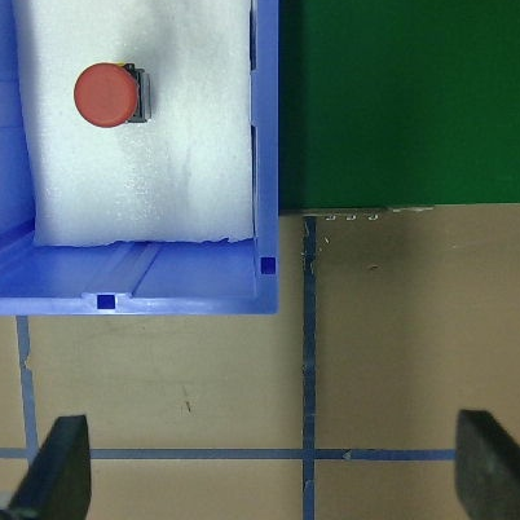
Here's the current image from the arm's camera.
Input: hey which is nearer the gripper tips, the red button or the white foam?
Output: red button
